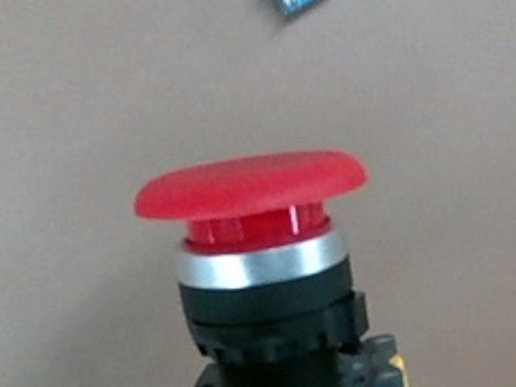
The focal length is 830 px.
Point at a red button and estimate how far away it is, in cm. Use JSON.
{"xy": [243, 206], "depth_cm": 13.3}
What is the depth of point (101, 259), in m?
0.433
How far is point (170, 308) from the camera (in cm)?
44.3
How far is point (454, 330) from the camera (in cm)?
45.7
